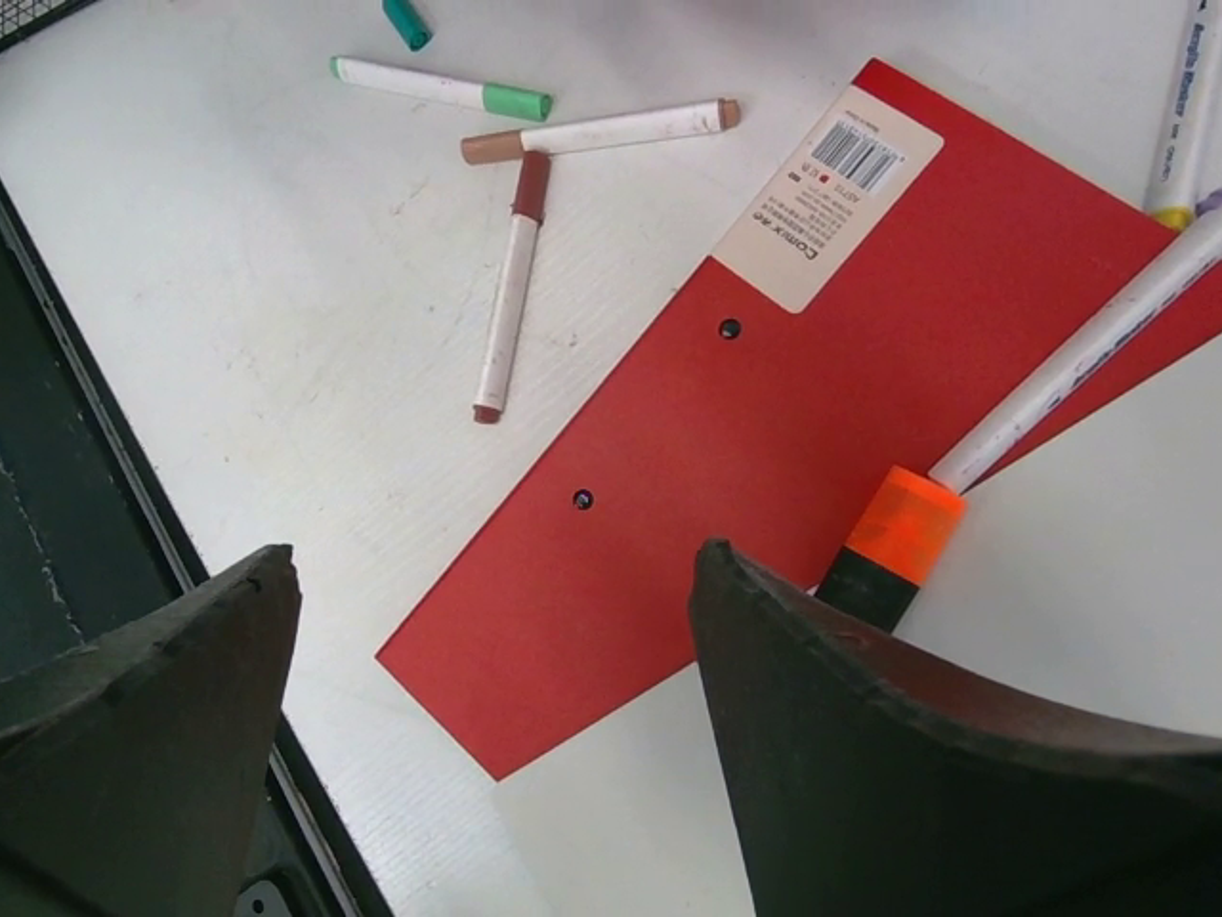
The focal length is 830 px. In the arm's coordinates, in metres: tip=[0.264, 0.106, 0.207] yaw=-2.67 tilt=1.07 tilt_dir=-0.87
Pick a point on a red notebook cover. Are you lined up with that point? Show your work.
Red notebook cover: pixel (737, 438)
Going straight down, the gripper lands at: (682, 575)
Offset right in the picture ≈ 0.025 m
Offset up in the picture ≈ 0.050 m
Picture right, in the arm's axes = (cos(yaw), sin(yaw)) = (cos(-2.67), sin(-2.67)) = (-0.891, -0.454)
Picture up, in the arm's axes = (-sin(yaw), cos(yaw)) = (0.454, -0.891)
Move = offset right * picture right + offset up * picture up = 0.025 * (-0.891, -0.454) + 0.050 * (0.454, -0.891) = (0.000, -0.056) m
Goal = tip + move = (0.264, 0.106) + (0.000, -0.056) = (0.264, 0.050) m
Distance to move = sqrt(0.000^2 + (-0.056)^2) = 0.056 m
Lined up (within 0.02 m)? 0.056 >= 0.02, so no
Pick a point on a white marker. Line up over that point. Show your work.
White marker: pixel (535, 163)
Going straight down, the gripper lands at: (682, 575)
Offset right in the picture ≈ -0.058 m
Offset up in the picture ≈ 0.181 m
Picture right, in the arm's axes = (cos(yaw), sin(yaw)) = (cos(-2.67), sin(-2.67)) = (-0.891, -0.454)
Picture up, in the arm's axes = (-sin(yaw), cos(yaw)) = (0.454, -0.891)
Move = offset right * picture right + offset up * picture up = -0.058 * (-0.891, -0.454) + 0.181 * (0.454, -0.891) = (0.134, -0.135) m
Goal = tip + move = (0.264, 0.106) + (0.134, -0.135) = (0.398, -0.029) m
Distance to move = sqrt(0.134^2 + (-0.135)^2) = 0.190 m
Lined up already (within 0.02 m)? 0.190 >= 0.02, so no
